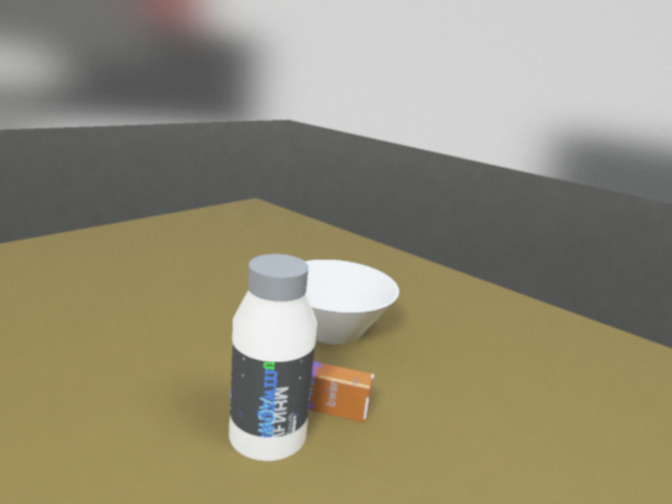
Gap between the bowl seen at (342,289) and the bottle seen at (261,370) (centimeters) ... 6.3 centimeters
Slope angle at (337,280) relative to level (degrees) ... 59°
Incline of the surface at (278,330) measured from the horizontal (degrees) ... 67°
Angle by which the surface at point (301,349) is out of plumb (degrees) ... 0°
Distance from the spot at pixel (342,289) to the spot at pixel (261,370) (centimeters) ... 19.0 centimeters
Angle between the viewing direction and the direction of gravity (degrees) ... 69°
